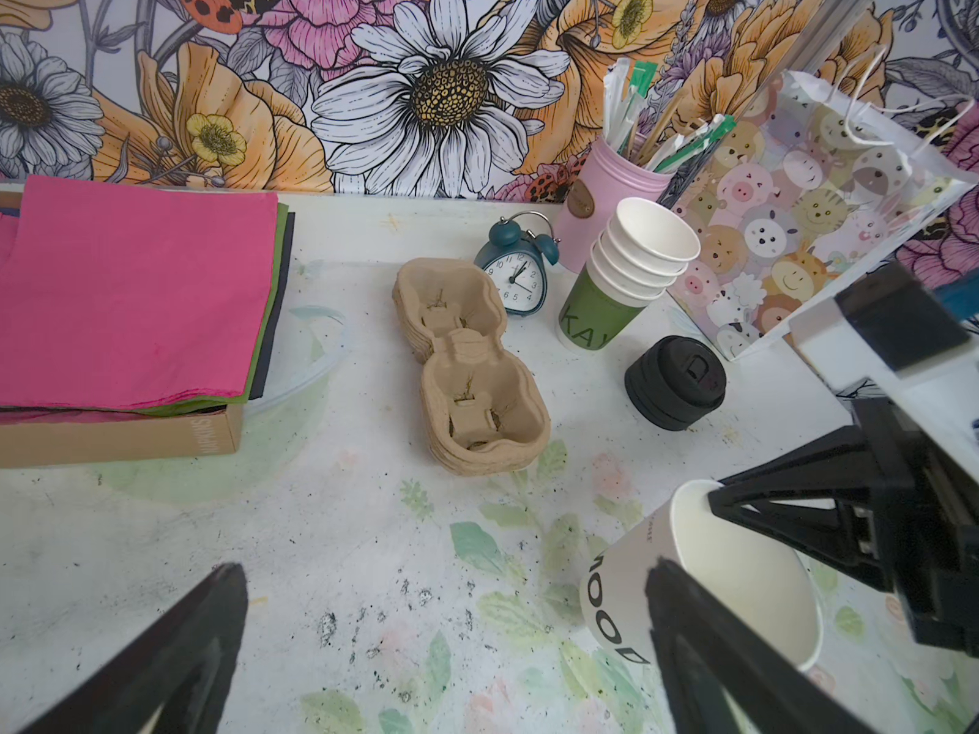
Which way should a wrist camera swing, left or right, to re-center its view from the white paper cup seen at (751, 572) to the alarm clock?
left
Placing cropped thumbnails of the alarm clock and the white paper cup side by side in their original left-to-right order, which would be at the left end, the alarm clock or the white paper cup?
the alarm clock
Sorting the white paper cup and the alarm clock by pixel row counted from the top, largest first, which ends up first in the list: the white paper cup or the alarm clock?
the white paper cup
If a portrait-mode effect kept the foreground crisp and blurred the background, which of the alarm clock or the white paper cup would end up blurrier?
the alarm clock
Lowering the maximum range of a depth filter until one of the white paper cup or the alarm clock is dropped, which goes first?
the alarm clock
